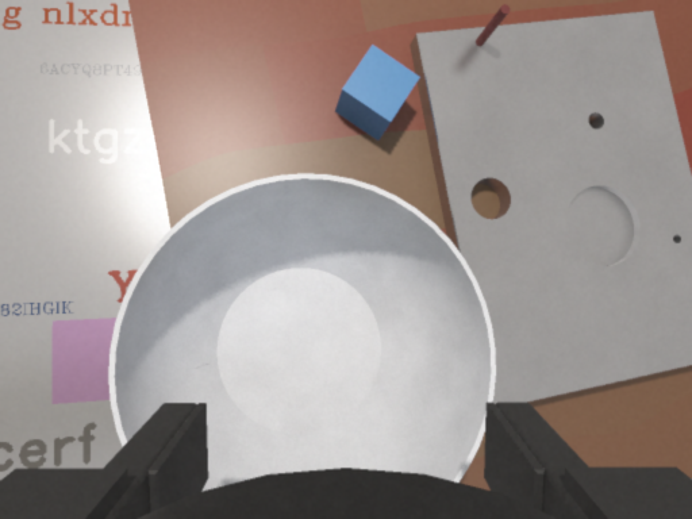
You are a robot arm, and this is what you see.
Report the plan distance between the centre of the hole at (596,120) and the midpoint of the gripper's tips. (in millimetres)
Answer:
202
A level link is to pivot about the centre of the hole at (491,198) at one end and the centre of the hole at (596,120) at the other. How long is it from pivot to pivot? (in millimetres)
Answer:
75
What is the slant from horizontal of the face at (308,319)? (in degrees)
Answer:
0
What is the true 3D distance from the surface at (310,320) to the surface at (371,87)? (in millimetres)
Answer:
115
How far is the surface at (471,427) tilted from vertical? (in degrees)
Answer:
2
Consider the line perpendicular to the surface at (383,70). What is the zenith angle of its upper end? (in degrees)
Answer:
0
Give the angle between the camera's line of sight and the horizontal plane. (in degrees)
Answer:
80
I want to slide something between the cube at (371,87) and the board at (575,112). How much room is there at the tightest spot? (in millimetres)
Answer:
8
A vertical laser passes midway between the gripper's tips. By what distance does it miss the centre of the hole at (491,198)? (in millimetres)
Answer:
128
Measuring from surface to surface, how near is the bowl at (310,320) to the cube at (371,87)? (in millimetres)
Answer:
51
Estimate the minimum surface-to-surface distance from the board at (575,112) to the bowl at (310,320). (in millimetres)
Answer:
30
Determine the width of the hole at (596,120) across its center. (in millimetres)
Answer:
9
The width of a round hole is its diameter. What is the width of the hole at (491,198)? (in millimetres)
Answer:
21
